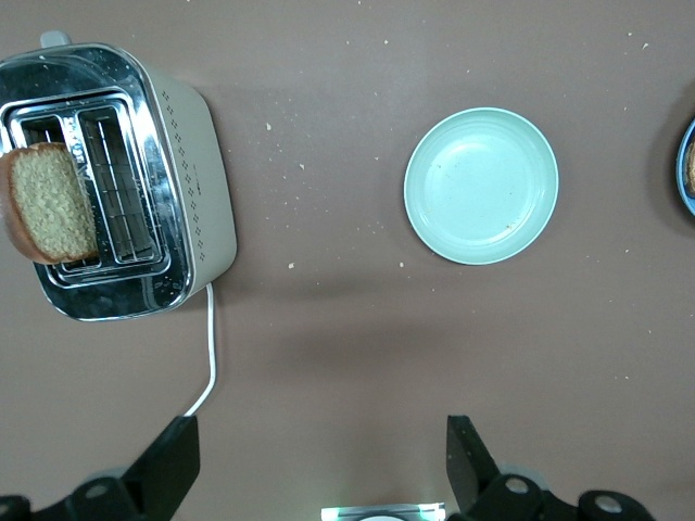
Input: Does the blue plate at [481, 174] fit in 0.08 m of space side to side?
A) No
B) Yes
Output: A
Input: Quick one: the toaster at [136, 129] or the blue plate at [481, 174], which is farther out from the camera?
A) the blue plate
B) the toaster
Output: A
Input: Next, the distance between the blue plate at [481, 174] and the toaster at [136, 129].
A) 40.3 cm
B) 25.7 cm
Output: A
